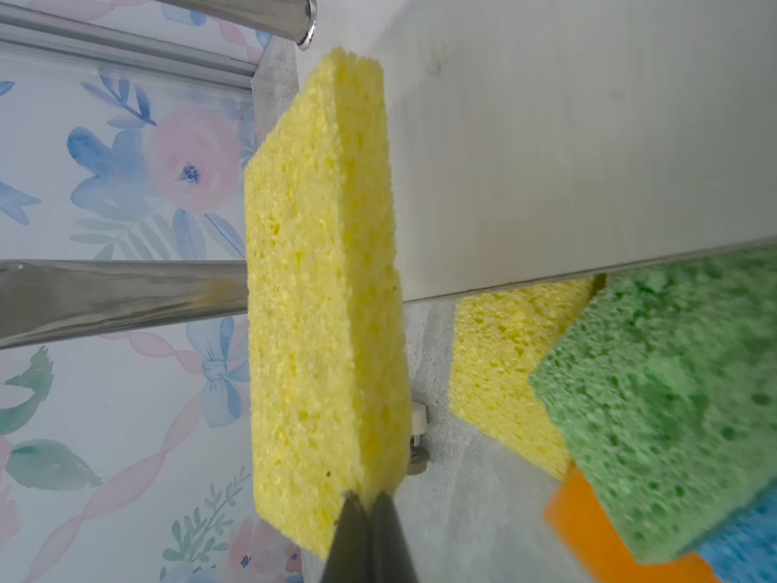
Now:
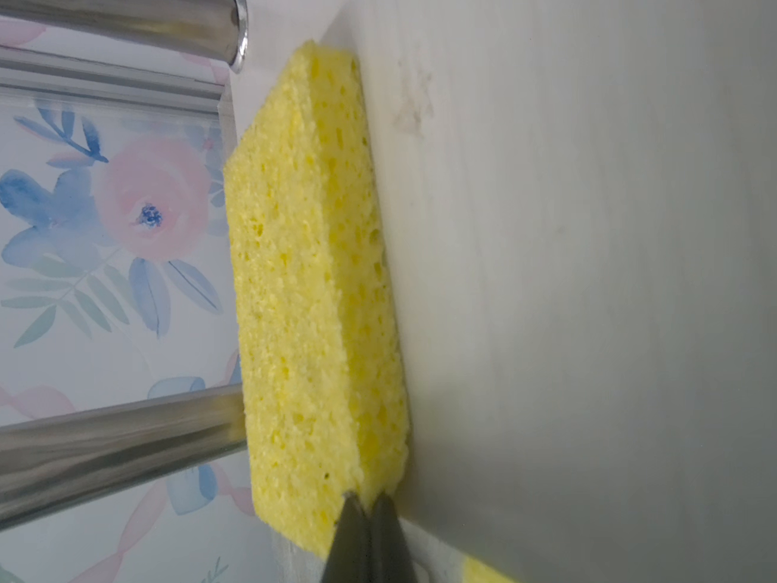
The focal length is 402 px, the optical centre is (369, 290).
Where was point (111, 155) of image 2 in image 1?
[159, 120]
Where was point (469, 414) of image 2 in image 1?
[458, 211]
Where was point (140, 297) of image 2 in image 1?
[181, 242]
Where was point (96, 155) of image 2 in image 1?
[146, 119]
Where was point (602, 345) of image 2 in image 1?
[512, 152]
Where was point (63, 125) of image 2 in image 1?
[120, 91]
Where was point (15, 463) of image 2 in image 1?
[185, 273]
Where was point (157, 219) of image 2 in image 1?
[195, 177]
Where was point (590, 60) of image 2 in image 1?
[510, 36]
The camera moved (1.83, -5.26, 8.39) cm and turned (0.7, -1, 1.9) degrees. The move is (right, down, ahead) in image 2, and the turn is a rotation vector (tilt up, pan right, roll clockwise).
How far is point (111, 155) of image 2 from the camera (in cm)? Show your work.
Same point in image 1: (159, 120)
Lens distortion: small, but non-square pixels can throw off triangulation
Estimated depth ≈ 46.9 cm
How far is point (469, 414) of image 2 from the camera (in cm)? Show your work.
Same point in image 1: (458, 211)
Lens distortion: small
Without the rotation = (458, 211) rotated by (-0.7, 1, -1.9) degrees = (463, 213)
Disparity in y = 213 − 414 = -201 px
Pixels from centre = 213 − 290 = -77 px
Depth = (focal length × move down − pixels from centre × move ahead) / disparity = (402 × (-5.26) − (-77) × 8.39) / (-201) = (-2114.52 − (-646.03)) / (-201) = -1468.49 / (-201) = 7.3 cm
